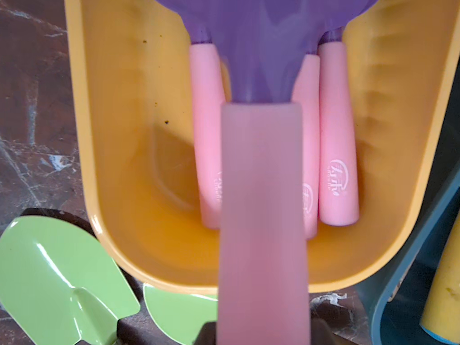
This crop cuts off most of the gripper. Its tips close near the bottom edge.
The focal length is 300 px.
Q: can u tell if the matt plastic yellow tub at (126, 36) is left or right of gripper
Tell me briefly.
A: Easy: left.
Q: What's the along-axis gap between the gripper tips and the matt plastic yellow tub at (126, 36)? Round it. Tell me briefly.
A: 10 centimetres more.
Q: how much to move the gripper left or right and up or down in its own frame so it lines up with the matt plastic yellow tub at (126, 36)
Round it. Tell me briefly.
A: Move 7 centimetres to the left and 7 centimetres up.
